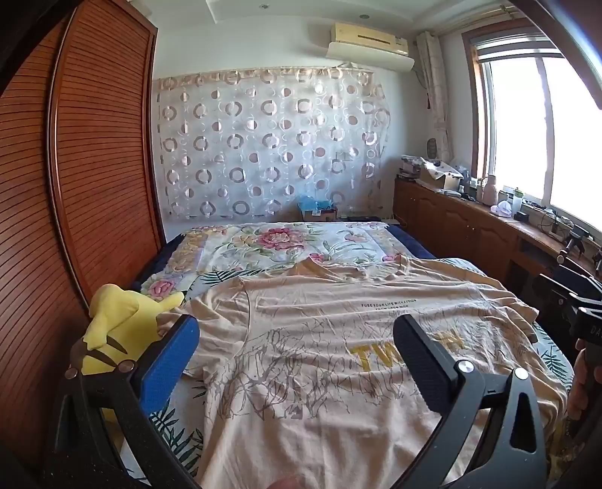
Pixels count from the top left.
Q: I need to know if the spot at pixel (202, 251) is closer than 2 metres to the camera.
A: Yes
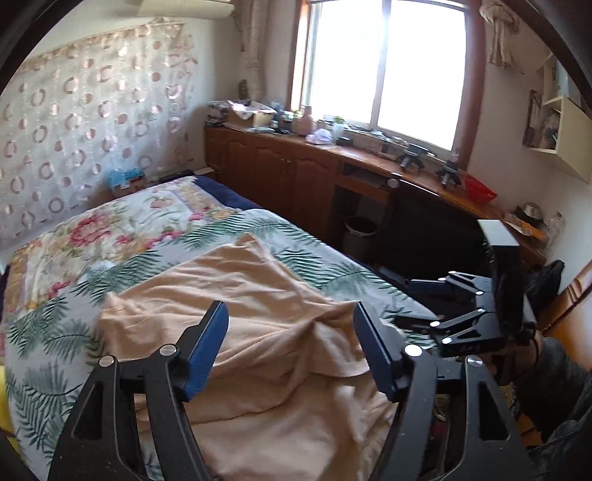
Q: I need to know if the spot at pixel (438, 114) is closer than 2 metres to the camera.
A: Yes
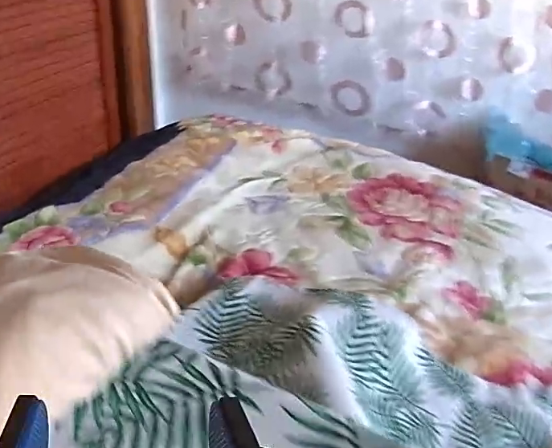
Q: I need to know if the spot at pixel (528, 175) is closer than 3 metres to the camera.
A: Yes
